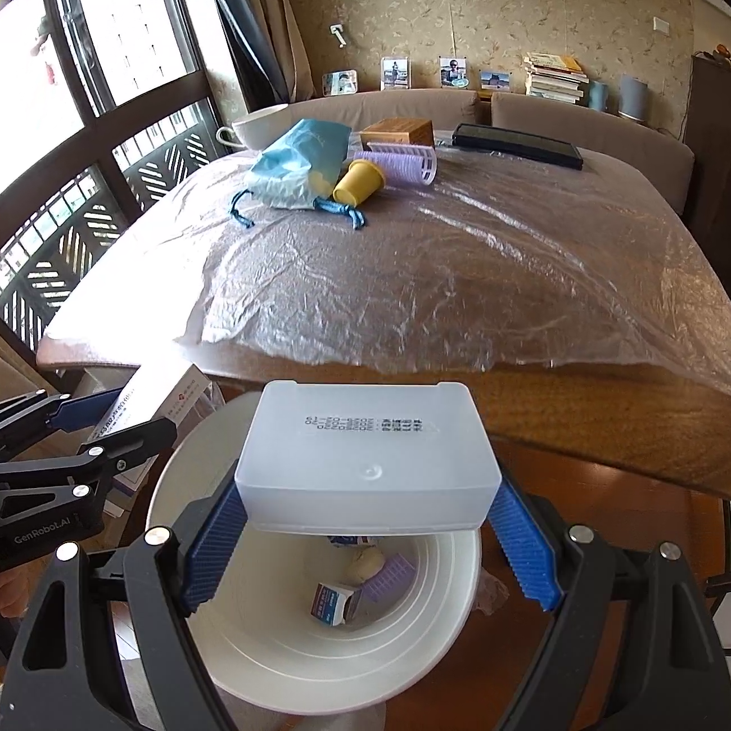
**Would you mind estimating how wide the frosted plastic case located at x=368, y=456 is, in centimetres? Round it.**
I'd say 6 cm.

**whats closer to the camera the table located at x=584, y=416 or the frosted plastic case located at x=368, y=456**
The frosted plastic case, it seems.

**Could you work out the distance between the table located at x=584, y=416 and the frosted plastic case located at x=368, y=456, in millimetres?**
roughly 106 mm

